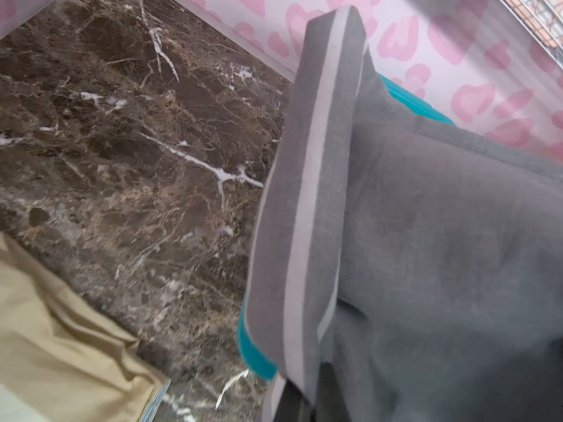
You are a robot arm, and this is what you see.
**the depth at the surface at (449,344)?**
3.8 in

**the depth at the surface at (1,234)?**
10.7 in

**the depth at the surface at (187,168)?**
13.9 in

